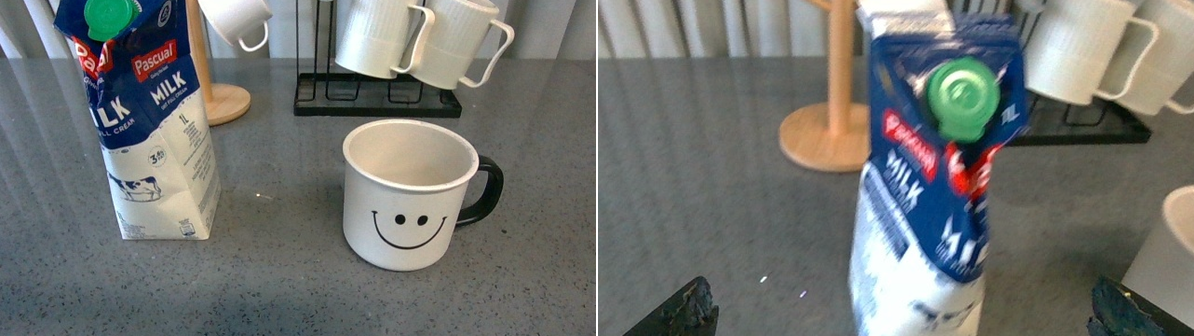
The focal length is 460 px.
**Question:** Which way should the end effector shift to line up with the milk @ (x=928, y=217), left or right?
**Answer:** For the milk @ (x=928, y=217), it's right.

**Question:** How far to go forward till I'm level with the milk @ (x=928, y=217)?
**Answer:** Still 9.9 cm.

